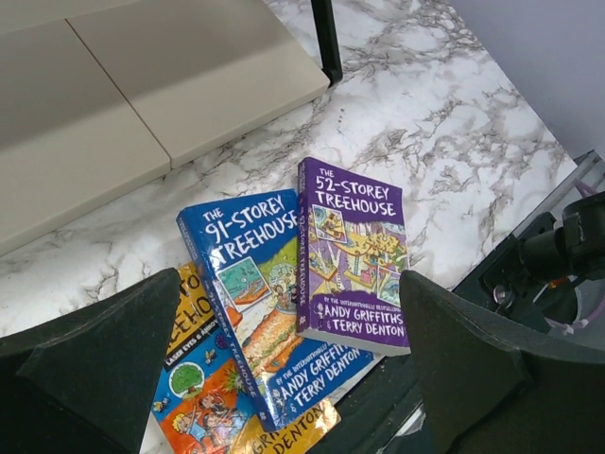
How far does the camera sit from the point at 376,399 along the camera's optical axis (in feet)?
1.260

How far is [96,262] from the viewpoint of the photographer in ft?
1.097

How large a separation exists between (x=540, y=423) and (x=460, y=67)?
2.243 feet

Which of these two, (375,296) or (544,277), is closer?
(375,296)

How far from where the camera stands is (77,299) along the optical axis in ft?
1.049

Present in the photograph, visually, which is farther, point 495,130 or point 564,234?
point 495,130

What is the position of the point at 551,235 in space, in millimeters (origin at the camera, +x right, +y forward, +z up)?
(317, 472, -4)

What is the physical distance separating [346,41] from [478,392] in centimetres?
56.7

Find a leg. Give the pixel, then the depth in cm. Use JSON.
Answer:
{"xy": [327, 43], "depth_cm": 47.0}

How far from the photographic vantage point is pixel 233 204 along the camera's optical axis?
1.144ft

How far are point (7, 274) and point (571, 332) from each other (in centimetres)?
65.2

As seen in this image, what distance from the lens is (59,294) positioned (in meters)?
0.316

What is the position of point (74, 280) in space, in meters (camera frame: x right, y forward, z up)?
(-0.204, 0.324, -0.043)

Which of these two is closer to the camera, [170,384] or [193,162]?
[170,384]

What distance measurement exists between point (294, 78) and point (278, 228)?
0.204m

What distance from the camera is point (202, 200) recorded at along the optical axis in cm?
38.9

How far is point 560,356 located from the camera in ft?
0.206

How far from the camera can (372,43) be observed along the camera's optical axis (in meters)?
0.569
